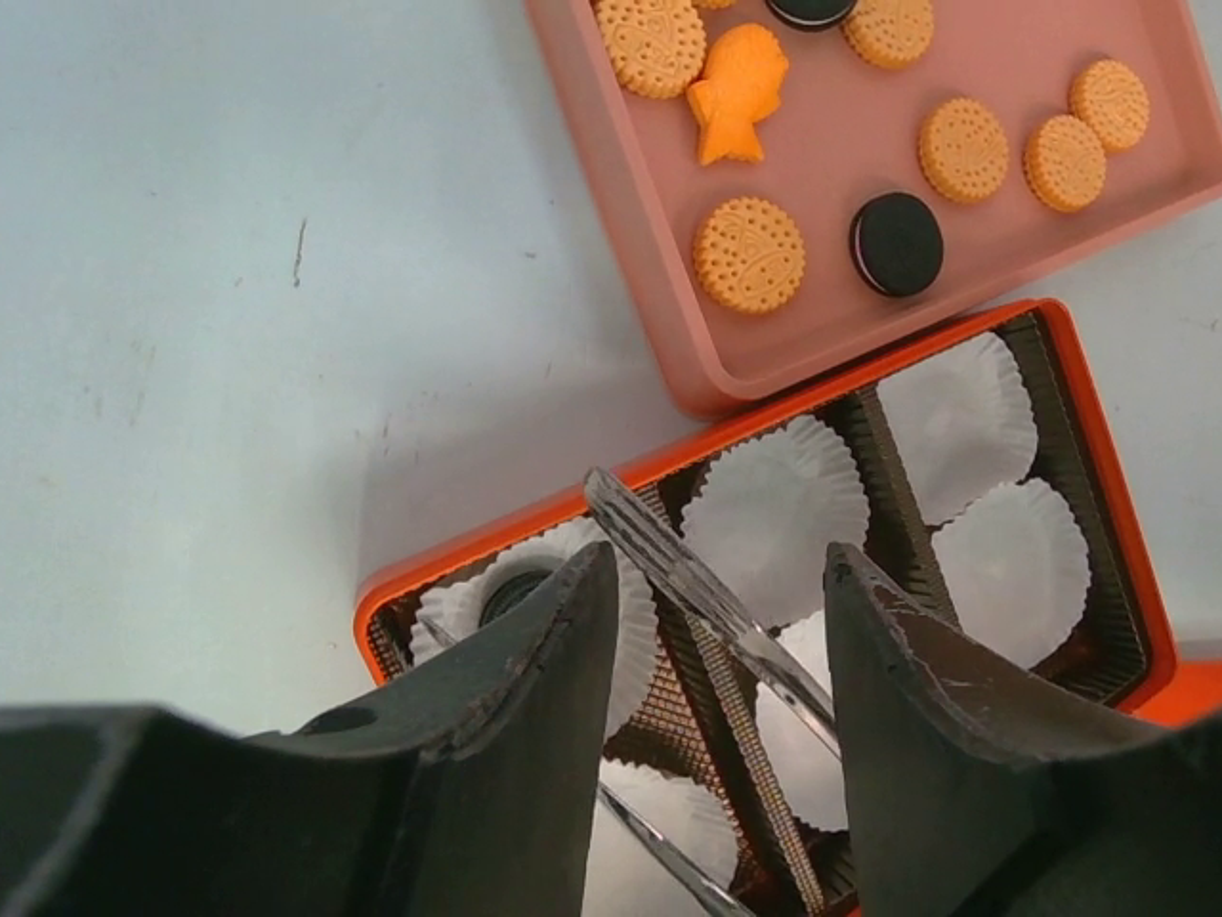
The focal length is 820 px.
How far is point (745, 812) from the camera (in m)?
0.332
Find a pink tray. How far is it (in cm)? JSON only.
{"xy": [1012, 46], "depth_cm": 41.3}
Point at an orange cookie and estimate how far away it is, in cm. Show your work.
Position in the image: (749, 239)
Edge pixels: (699, 230), (800, 280)
Apparent size = sqrt((800 - 699)^2 + (280 - 230)^2) = 113 px
Physical size ≈ 4.7 cm
Depth = focal length * physical size / apparent size = 820 * 4.7 / 113 = 34.1 cm
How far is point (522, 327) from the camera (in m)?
0.329
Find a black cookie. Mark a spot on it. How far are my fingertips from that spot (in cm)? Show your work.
Where the fingertips would meet: pixel (718, 561), depth ≈ 14.9 cm
Black cookie: pixel (894, 224), depth ≈ 36.8 cm
Forward = object depth - fingertip depth = 36.8 - 14.9 = 21.9 cm
Right of the fingertips ≈ 7.6 cm
Down from the fingertips ≈ -12.5 cm
Distance = sqrt(forward^2 + right^2 + down^2) = sqrt(21.9^2 + 7.6^2 + (-12.5)^2) = 26.3 cm
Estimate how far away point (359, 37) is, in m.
0.308
